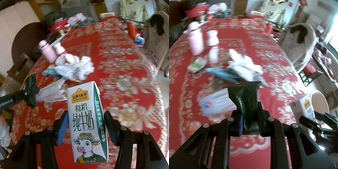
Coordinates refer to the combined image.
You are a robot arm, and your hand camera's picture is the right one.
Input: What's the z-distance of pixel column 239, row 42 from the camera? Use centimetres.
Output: 42.0 cm
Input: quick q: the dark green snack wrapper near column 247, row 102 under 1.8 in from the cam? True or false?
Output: False
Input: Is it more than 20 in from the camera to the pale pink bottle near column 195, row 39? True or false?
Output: False
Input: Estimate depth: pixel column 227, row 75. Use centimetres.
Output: 20.6 cm
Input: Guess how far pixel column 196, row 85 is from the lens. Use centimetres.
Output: 22.7 cm
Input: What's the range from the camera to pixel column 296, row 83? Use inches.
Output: 13.5 in
